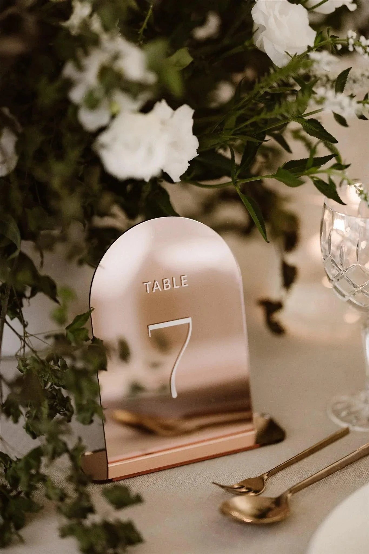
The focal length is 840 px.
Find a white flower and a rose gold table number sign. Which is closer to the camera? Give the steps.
White flower: pixel (149, 143), depth ≈ 52.8 cm
Rose gold table number sign: pixel (171, 350), depth ≈ 61.8 cm
Depths: 52.8 < 61.8
Closer to the camera: white flower
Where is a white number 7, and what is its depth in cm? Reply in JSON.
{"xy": [181, 350], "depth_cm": 62.1}
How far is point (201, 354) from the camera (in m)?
0.628
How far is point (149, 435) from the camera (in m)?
0.620
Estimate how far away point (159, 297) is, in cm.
61.0
